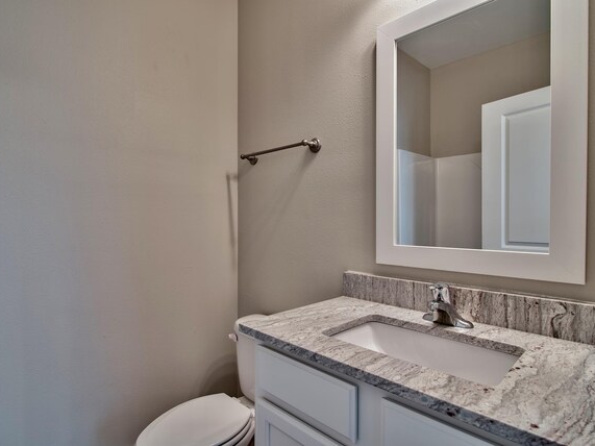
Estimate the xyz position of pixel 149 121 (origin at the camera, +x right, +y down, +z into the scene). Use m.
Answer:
(-0.66, -0.45, 1.40)

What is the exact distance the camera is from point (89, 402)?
1.25 meters

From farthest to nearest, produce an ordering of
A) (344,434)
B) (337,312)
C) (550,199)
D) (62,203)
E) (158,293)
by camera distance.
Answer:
(158,293) → (62,203) → (337,312) → (550,199) → (344,434)

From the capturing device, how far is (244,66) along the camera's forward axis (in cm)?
168

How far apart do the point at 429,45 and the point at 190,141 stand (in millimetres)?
1085

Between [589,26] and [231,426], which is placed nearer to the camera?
[589,26]

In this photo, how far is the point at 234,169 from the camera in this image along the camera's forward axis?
1731mm

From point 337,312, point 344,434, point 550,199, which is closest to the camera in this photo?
point 344,434

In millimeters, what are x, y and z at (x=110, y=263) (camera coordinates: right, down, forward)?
(-773, 166, 1296)

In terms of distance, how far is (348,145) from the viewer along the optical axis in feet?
4.03

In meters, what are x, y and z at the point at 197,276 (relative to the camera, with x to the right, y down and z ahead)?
(-0.50, 0.27, 1.56)

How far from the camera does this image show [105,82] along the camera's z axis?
4.19 ft

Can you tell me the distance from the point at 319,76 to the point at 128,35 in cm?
83

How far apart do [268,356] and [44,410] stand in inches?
38.9

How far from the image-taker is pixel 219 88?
1644mm

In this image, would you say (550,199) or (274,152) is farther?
(274,152)

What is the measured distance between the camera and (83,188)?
1231 mm

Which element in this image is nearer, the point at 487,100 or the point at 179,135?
the point at 487,100

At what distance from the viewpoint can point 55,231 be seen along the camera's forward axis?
117cm

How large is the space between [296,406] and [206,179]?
46.3 inches

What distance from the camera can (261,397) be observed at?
0.85m

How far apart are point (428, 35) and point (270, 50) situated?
78cm

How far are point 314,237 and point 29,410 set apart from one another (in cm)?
123
